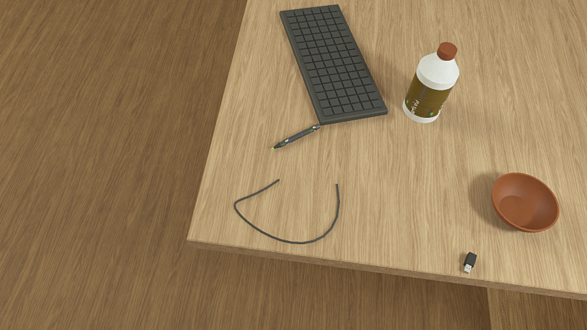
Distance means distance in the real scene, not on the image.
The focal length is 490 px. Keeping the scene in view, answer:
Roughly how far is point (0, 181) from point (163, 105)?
66.3 centimetres

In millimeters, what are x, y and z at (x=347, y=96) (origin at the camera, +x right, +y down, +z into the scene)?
(100, -127, 901)

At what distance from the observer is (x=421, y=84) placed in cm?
83.2

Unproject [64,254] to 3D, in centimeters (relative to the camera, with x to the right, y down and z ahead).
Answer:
(-77.7, 30.4, 165.2)

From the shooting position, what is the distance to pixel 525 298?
142.5 cm

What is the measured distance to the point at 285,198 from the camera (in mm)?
790

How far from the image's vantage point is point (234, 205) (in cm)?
77.3

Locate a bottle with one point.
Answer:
(432,84)

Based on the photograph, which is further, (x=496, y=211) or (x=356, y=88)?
(x=356, y=88)

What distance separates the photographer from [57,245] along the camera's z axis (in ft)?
5.471

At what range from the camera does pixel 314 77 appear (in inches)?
36.27

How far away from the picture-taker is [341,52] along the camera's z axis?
0.960 metres

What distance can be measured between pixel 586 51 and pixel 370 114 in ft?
1.747

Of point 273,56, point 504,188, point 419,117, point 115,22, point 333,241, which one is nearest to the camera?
point 333,241

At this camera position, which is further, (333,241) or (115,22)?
(115,22)

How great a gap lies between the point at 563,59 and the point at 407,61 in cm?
33.9

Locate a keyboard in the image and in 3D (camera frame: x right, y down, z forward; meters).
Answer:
(331, 65), at (0.074, -0.193, 0.938)

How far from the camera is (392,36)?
3.349 feet

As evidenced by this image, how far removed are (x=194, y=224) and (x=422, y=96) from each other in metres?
0.442

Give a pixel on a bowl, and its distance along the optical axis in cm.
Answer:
[525,203], 81.5 cm
